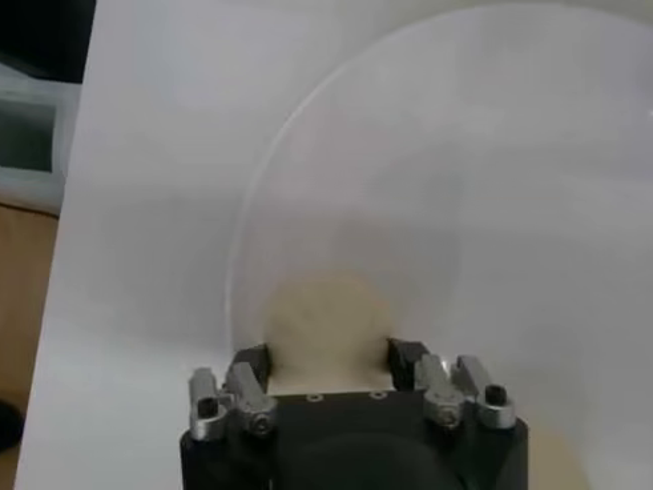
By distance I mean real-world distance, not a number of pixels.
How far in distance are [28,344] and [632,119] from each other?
108.3 cm

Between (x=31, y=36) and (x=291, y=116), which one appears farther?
(x=31, y=36)

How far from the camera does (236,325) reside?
9.56 inches

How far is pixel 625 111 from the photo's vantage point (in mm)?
254

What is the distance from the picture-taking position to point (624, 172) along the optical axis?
0.26 metres

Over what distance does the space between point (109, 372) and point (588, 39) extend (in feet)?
1.08

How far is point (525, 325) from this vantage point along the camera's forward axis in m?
0.25

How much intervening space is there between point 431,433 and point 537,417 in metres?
0.14

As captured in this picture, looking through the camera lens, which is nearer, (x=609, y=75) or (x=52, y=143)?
(x=609, y=75)

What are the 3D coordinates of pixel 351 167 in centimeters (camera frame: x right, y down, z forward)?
(1.4, -4.4, 25.1)

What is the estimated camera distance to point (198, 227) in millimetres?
256

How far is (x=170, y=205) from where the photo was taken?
0.26m

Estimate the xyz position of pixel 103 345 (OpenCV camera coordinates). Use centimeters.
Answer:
(-13.1, 5.9, 24.9)

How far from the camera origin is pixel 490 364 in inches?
9.90

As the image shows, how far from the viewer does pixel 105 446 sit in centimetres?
24.5

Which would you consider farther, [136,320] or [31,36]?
[31,36]

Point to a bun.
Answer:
[325, 318]

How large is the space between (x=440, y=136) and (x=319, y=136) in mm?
70
